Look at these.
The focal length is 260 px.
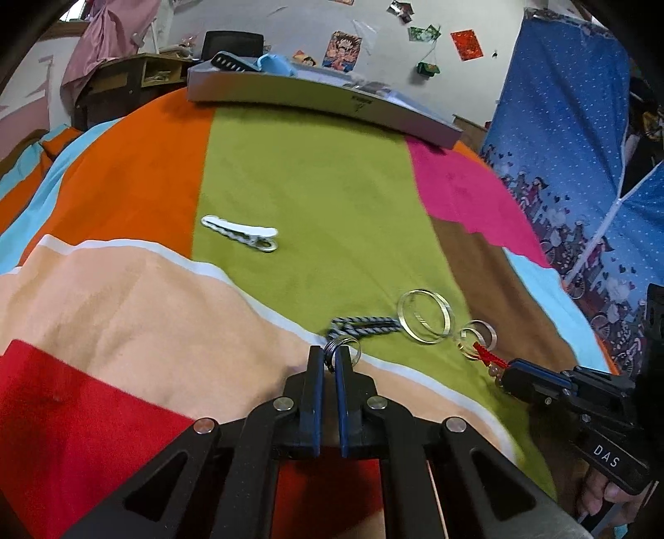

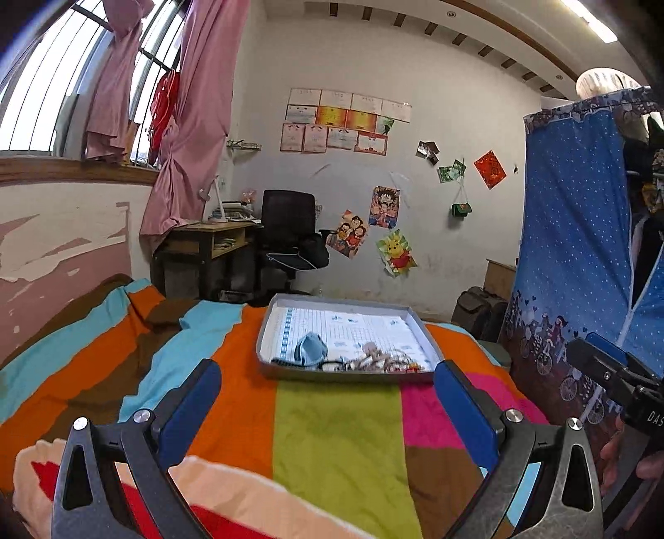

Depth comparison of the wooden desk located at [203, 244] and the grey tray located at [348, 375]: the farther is the wooden desk.
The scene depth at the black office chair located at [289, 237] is 1987 mm.
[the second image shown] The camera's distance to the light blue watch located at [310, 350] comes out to 444 mm.
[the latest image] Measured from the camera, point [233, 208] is 1859 mm away.
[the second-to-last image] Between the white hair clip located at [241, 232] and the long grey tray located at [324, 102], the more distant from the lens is the long grey tray.
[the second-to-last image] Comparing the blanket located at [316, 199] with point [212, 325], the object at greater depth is the blanket located at [316, 199].
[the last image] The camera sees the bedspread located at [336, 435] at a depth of 357 mm.
